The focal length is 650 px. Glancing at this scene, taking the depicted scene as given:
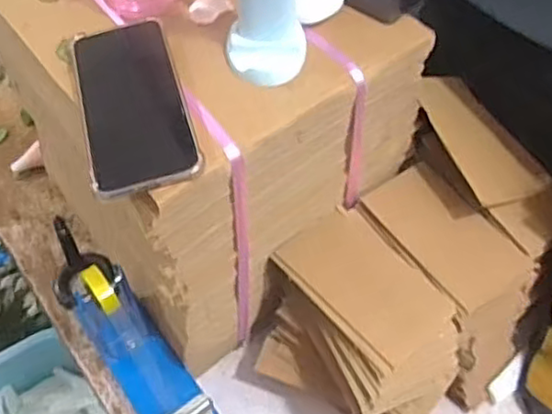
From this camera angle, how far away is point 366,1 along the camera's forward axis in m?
0.55

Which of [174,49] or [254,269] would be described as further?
[254,269]

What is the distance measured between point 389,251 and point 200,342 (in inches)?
7.68

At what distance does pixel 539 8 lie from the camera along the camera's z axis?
29.42 inches

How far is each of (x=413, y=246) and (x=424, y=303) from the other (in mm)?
86

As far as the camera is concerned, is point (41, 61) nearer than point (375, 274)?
Yes

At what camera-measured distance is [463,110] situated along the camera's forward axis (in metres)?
0.65

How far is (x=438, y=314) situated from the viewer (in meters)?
0.57

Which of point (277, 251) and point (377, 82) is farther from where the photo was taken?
point (277, 251)

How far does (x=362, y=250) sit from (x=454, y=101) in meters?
0.18

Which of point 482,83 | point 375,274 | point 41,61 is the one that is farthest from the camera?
point 482,83

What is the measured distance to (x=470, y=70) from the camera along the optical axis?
657mm

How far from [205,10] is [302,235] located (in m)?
0.22

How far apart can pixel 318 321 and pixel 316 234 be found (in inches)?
3.12

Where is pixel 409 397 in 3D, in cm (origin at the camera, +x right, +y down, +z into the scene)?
(10.4, 14.9, 55.2)

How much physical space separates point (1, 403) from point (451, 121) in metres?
1.00

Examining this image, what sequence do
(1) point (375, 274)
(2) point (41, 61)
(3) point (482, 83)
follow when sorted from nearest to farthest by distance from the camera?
(2) point (41, 61) → (1) point (375, 274) → (3) point (482, 83)

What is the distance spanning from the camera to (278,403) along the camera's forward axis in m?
0.67

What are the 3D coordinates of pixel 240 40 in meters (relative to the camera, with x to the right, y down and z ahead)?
(-0.029, -0.133, 0.503)

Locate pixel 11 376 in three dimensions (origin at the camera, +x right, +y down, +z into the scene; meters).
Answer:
(-0.503, 0.318, 1.230)

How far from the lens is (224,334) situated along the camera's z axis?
65.0 cm

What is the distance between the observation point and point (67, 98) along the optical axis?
0.50m

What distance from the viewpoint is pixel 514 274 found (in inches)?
23.93
